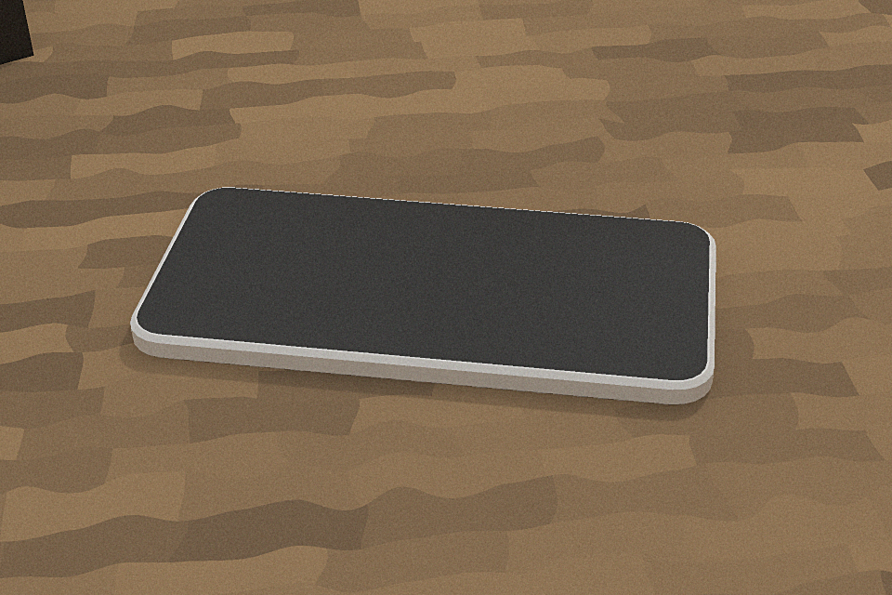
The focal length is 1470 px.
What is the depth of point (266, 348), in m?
0.395
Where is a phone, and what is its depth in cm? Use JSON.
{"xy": [438, 295], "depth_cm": 41.2}
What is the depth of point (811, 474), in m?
0.365
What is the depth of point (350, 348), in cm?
39.3
